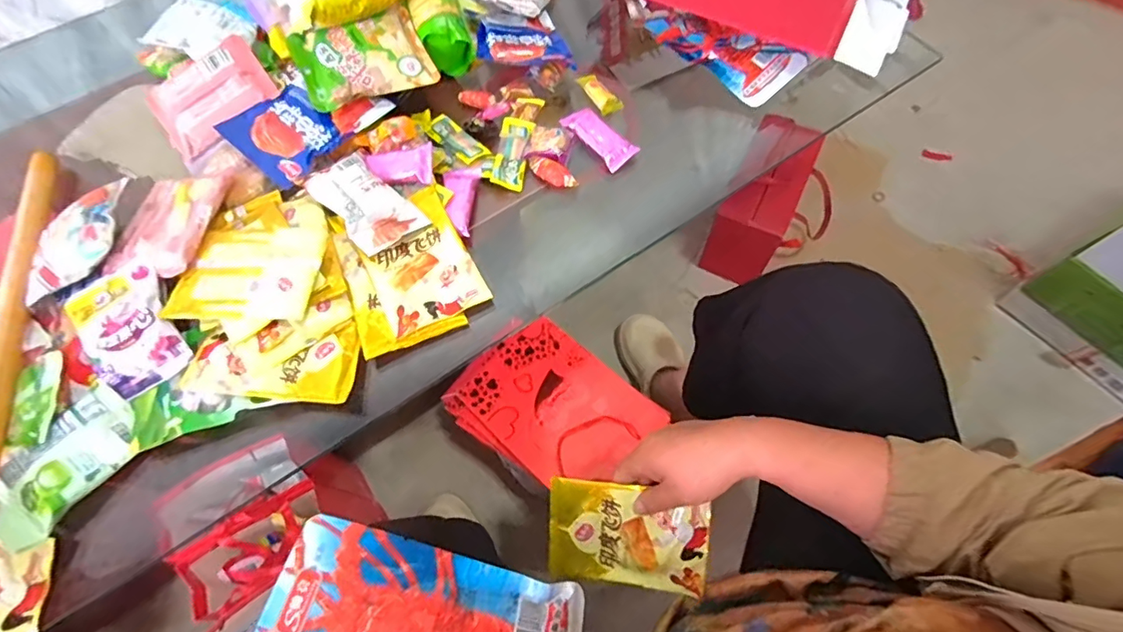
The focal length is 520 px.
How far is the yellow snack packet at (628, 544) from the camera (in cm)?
50.1
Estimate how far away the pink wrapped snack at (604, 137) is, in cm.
62.5
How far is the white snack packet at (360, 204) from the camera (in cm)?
54.8
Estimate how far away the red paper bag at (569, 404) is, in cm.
77.8
